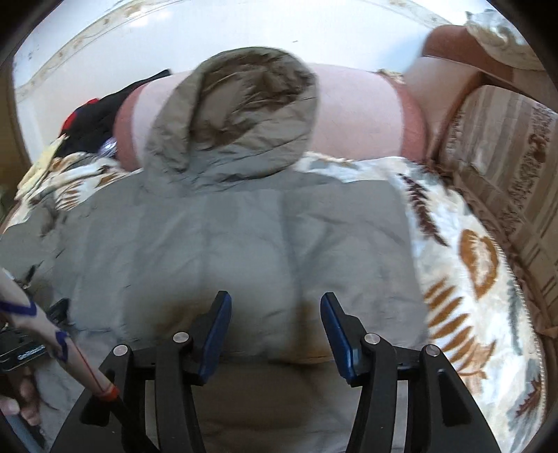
Query: How much distance lies between point <321, 207> and point <315, 407>, point to point? (in centimetres) Digits only.
Result: 16.8
Query: Along the optical axis, what's the offset from the hood at <237, 115> to point <307, 156>? (in centimetres) Digits only.
Result: 8.0
Query: Along the viewing direction, how far away is point <236, 87>? (in centimetres) Digits only.
Result: 29.9
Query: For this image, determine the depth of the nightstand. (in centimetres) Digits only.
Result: Not found
